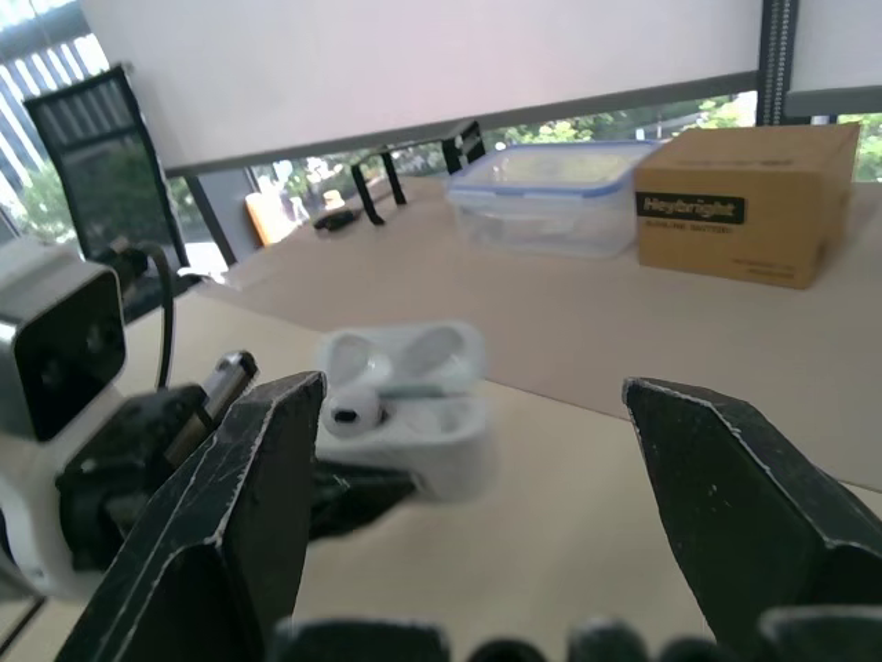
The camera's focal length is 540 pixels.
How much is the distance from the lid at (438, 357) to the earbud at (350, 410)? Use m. 0.03 m
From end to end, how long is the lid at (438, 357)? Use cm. 5 cm
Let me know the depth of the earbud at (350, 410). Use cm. 16 cm
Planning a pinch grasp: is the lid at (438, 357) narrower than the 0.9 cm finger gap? no
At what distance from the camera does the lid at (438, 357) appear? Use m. 0.17 m
